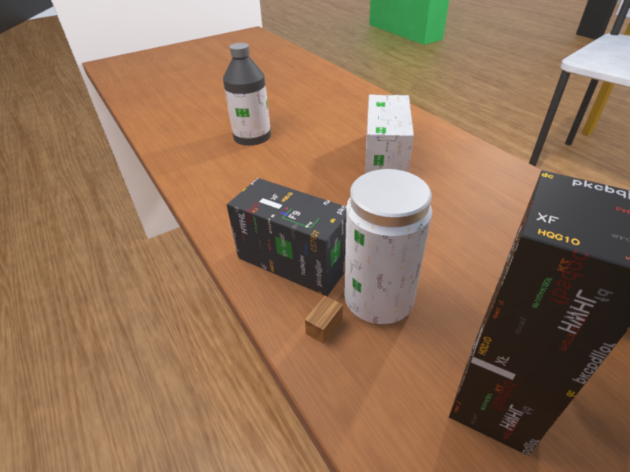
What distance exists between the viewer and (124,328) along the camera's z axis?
1.20 meters

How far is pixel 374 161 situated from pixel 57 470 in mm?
952

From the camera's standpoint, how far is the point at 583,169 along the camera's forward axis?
1715 millimetres

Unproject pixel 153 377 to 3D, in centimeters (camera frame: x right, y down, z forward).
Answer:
(-41.7, 36.5, 107.8)

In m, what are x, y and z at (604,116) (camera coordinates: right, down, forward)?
(1.422, -0.590, 2.053)

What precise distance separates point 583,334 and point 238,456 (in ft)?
2.86

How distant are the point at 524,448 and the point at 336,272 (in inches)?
9.35

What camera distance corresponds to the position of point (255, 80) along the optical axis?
0.67m

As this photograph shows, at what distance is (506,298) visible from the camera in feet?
0.83

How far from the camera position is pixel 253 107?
0.69 m

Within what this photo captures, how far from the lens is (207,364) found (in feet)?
3.61

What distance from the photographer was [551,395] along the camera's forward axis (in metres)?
0.28

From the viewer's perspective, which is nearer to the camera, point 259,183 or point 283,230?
point 283,230

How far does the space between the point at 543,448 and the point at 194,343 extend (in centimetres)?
96.5

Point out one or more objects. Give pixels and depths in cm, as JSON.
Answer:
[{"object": "block", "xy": [324, 319], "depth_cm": 41.9}, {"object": "jar", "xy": [385, 244], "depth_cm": 36.1}, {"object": "box", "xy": [290, 234], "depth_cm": 43.9}]

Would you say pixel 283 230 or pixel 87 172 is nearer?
pixel 283 230

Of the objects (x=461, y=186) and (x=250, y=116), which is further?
(x=250, y=116)

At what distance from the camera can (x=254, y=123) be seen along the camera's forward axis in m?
0.71
